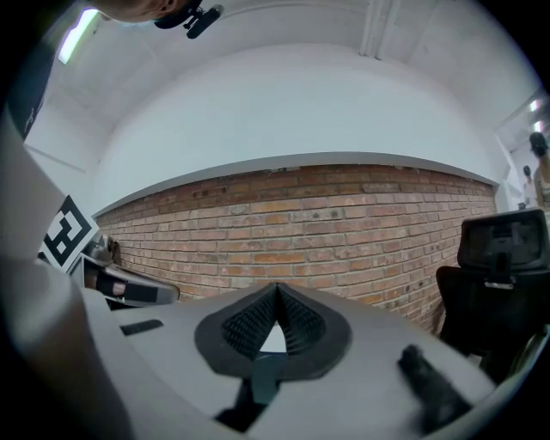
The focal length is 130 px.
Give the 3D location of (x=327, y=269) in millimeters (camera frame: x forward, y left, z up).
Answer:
(527, -218, -216)

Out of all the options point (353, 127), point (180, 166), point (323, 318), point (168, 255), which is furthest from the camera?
point (168, 255)

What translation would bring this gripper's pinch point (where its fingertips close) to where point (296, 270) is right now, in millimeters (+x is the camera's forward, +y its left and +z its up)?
(436, -90, -167)

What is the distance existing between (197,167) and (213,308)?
0.647 metres

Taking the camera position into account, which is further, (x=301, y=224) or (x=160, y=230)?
(x=160, y=230)

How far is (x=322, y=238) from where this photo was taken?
21.66 inches

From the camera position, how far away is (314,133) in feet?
1.568

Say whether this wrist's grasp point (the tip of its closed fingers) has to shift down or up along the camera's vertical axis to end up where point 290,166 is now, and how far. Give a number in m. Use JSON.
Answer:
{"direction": "up", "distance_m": 0.298}

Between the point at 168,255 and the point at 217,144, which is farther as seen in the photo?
the point at 168,255

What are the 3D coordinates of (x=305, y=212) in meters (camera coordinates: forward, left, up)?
(0.577, -0.125, 0.033)

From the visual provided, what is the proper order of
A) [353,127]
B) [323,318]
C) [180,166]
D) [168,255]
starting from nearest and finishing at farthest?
[323,318] < [353,127] < [180,166] < [168,255]

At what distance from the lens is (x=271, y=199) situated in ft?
1.988

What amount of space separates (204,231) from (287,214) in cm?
43.5

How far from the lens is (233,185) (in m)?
0.644

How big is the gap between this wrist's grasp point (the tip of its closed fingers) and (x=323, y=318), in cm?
6.3

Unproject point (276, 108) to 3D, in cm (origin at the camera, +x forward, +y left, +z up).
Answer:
(52.3, 0.7, 54.7)

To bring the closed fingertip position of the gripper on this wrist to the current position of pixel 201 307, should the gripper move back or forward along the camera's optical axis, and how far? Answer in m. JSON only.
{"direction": "back", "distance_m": 0.051}

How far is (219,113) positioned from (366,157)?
77.7 cm

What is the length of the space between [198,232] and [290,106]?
31.55 inches

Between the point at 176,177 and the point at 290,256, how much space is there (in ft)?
2.227

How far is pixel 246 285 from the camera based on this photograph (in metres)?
0.558

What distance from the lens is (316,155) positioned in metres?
0.485

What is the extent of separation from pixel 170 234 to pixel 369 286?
1.107 m

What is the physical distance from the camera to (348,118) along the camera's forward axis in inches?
18.68

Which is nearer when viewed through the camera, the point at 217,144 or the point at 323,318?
the point at 323,318

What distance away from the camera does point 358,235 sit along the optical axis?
531 mm

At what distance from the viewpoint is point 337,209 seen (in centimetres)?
56.1
